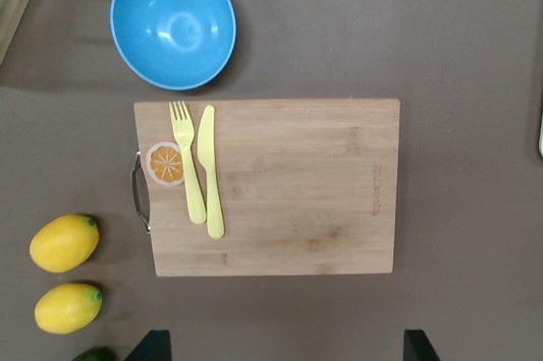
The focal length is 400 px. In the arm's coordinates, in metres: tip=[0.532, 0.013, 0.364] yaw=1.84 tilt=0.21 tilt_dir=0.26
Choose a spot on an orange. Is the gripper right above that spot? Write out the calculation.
Orange: at (163, 155)
Spot straight below the gripper: (304, 155)
Offset right in the image ~ -0.179 m
Offset up in the image ~ 0.006 m
Image right, in the arm's axes = (cos(yaw), sin(yaw)) = (cos(1.84), sin(1.84)) = (-0.266, 0.964)
Image up, in the arm's axes = (-sin(yaw), cos(yaw)) = (-0.964, -0.266)
Move = offset right * image right + offset up * image up = -0.179 * (-0.266, 0.964) + 0.006 * (-0.964, -0.266) = (0.042, -0.174) m
Goal = tip + move = (0.532, 0.013) + (0.042, -0.174) = (0.574, -0.161) m
Length of the move = sqrt(0.042**2 + (-0.174)**2) = 0.179 m
Lined up (within 0.02 m)? 0.179 >= 0.02, so no
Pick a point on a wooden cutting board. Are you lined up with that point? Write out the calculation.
Wooden cutting board: at (308, 167)
Spot straight below the gripper: (304, 155)
Offset right in the image ~ 0.004 m
Offset up in the image ~ -0.016 m
Image right, in the arm's axes = (cos(yaw), sin(yaw)) = (cos(1.84), sin(1.84)) = (-0.266, 0.964)
Image up, in the arm's axes = (-sin(yaw), cos(yaw)) = (-0.964, -0.266)
Move = offset right * image right + offset up * image up = 0.004 * (-0.266, 0.964) + (-0.016) * (-0.964, -0.266) = (0.014, 0.008) m
Goal = tip + move = (0.532, 0.013) + (0.014, 0.008) = (0.546, 0.021) m
Length of the move = sqrt(0.014**2 + 0.008**2) = 0.016 m
Lined up (within 0.02 m)? 0.016 < 0.02, so yes
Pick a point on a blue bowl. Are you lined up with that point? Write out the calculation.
Blue bowl: at (172, 14)
Spot straight below the gripper: (304, 155)
Offset right in the image ~ -0.150 m
Offset up in the image ~ 0.172 m
Image right, in the arm's axes = (cos(yaw), sin(yaw)) = (cos(1.84), sin(1.84)) = (-0.266, 0.964)
Image up, in the arm's axes = (-sin(yaw), cos(yaw)) = (-0.964, -0.266)
Move = offset right * image right + offset up * image up = -0.150 * (-0.266, 0.964) + 0.172 * (-0.964, -0.266) = (-0.126, -0.190) m
Goal = tip + move = (0.532, 0.013) + (-0.126, -0.190) = (0.406, -0.177) m
Length of the move = sqrt((-0.126)**2 + (-0.190)**2) = 0.228 m
Lined up (within 0.02 m)? 0.228 >= 0.02, so no
